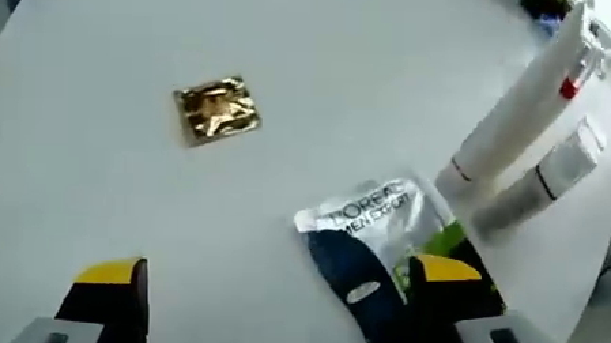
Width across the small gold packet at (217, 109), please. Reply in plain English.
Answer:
The real-world width of the small gold packet at (217, 109) is close to 6.2 centimeters.
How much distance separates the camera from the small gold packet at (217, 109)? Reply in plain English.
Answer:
The small gold packet at (217, 109) has a depth from the camera of 23.9 centimeters.
